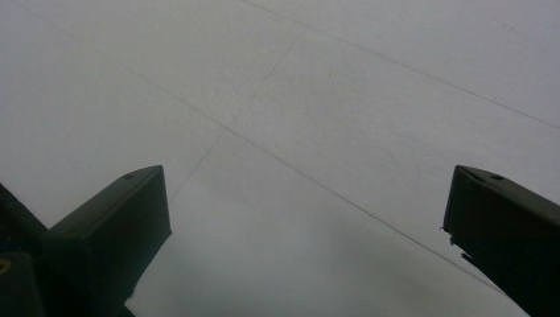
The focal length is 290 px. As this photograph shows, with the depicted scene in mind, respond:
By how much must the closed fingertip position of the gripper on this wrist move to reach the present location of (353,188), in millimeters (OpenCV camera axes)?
(31, 10, 44)

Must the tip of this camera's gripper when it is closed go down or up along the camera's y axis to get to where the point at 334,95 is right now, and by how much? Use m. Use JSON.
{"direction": "up", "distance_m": 0.045}

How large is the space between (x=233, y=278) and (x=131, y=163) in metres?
0.10

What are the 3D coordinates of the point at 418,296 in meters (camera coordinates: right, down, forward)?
(0.065, 0.065, 0.134)

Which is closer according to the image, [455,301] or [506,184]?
[506,184]

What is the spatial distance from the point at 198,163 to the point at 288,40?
0.341 feet

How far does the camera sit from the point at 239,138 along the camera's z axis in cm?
17.6

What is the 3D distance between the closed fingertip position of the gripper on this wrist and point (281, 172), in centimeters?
5.3

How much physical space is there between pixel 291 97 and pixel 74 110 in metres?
0.15

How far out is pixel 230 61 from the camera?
19.8 centimetres

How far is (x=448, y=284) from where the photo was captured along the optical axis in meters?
0.14

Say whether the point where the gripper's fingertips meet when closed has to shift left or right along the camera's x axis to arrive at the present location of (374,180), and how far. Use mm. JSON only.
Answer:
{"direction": "right", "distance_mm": 43}

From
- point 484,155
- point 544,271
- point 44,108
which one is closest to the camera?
point 544,271

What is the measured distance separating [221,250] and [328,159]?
77mm

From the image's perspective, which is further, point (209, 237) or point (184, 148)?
point (184, 148)

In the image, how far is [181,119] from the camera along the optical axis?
186 millimetres

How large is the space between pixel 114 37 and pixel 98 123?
0.248ft

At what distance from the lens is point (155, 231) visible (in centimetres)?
8.1

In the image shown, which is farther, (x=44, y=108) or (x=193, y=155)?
(x=44, y=108)

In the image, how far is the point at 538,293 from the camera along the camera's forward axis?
6.5 cm

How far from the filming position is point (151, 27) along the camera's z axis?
221 mm

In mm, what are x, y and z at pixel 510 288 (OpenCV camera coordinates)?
(58, 33, 72)

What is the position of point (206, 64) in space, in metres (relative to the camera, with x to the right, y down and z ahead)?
(-0.051, -0.066, 0.200)

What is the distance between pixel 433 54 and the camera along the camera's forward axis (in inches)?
7.09

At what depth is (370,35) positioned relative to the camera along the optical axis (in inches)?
7.54

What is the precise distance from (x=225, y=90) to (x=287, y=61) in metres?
0.05

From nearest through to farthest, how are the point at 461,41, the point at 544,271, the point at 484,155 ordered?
the point at 544,271 < the point at 484,155 < the point at 461,41
